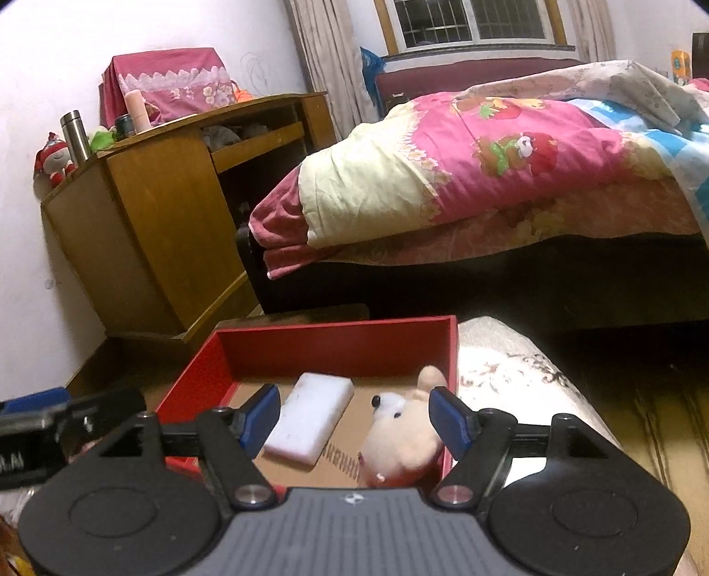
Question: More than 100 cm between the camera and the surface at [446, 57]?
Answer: Yes.

